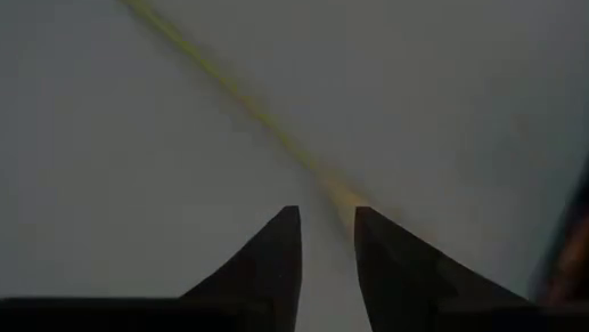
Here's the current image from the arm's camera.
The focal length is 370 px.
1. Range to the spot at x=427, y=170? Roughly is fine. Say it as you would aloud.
Twenty-three centimetres.
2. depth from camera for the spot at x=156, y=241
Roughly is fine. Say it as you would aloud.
Twenty-two centimetres.
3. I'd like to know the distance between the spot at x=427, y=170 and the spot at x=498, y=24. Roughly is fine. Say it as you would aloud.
Nine centimetres.
